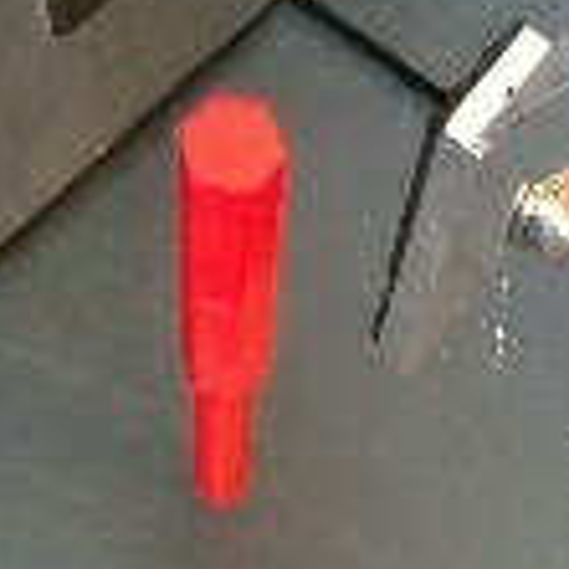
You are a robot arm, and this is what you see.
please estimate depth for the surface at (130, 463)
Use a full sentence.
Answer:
The depth of the surface at (130, 463) is 9.3 inches.
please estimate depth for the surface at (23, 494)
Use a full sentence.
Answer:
The depth of the surface at (23, 494) is 9.0 inches.
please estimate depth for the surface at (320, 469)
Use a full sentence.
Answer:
The depth of the surface at (320, 469) is 9.6 inches.
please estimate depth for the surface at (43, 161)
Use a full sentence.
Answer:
The depth of the surface at (43, 161) is 10.8 inches.
